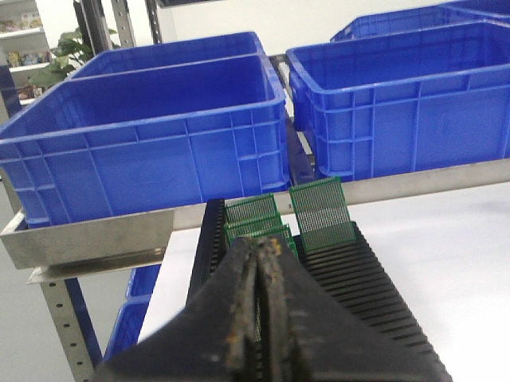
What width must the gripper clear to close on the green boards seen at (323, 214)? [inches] Approx. 2.3 inches.
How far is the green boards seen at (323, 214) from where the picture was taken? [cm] Approx. 44.5 centimetres.
